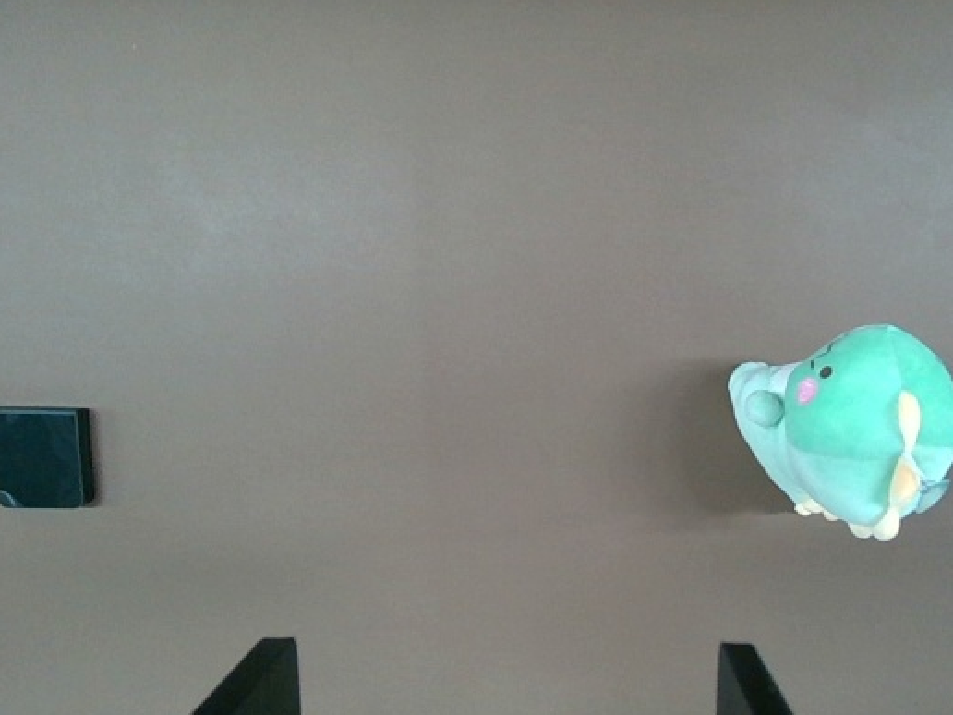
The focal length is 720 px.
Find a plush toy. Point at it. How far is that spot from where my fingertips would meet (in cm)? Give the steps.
Where the fingertips would meet: at (515, 660), depth ≈ 16.4 cm
Plush toy: at (856, 425), depth ≈ 42.1 cm
Ahead = object depth - fingertip depth = 42.1 - 16.4 = 25.7 cm
Right of the fingertips ≈ 18.4 cm
Down from the fingertips ≈ -4.5 cm
Distance = √(ahead² + right² + down²) = √(25.7² + 18.4² + (-4.5)²) = 31.9 cm
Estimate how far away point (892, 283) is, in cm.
58.1
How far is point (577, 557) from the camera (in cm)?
61.4
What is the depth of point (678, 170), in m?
0.570
